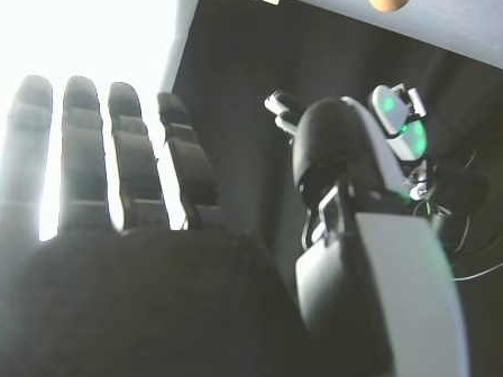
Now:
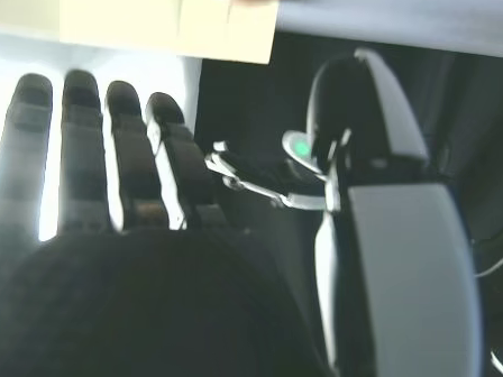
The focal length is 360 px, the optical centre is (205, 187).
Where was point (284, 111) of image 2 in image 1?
[270, 76]
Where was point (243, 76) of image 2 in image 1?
[235, 32]
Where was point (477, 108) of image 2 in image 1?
[455, 107]
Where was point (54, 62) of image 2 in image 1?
out of view
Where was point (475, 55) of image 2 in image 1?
[465, 55]
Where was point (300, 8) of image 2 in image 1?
out of view
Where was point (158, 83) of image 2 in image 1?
[149, 16]
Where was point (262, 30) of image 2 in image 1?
out of view
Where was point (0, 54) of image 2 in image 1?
out of view
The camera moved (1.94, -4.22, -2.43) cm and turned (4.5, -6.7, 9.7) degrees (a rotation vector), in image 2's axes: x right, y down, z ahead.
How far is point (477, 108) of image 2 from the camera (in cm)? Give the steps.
Match in image 1: (455, 107)
Lens distortion: too large to triangulate
Depth ≈ 67.3 cm
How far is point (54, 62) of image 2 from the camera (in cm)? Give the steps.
Match in image 1: out of view, so can't triangulate
Depth ≈ 51.1 cm
